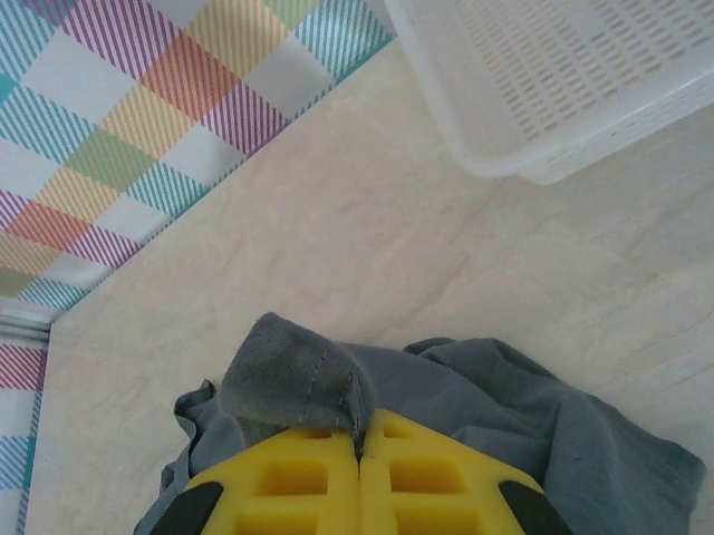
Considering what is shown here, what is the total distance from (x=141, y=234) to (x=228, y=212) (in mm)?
218

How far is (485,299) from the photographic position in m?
0.360

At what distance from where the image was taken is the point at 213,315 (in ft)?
1.842

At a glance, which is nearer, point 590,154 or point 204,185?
point 590,154

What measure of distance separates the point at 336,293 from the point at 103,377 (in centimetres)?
45.5

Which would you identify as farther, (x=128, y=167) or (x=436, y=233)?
(x=128, y=167)

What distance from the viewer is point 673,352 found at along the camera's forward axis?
10.92 inches

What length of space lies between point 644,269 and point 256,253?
0.408m

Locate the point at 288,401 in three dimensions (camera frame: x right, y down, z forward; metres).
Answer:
(-0.012, 0.025, 0.081)

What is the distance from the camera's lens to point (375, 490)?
0.062m

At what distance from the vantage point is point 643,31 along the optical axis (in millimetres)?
346

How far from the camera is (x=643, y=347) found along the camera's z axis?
0.942 feet

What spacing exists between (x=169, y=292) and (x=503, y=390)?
50.1 cm

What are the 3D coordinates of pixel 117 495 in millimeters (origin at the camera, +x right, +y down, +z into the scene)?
(-303, 294, 562)

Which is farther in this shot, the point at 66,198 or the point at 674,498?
the point at 66,198

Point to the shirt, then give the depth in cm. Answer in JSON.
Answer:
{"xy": [291, 379], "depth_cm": 8.3}

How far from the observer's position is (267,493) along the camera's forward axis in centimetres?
6.8

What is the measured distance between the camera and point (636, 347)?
0.289m
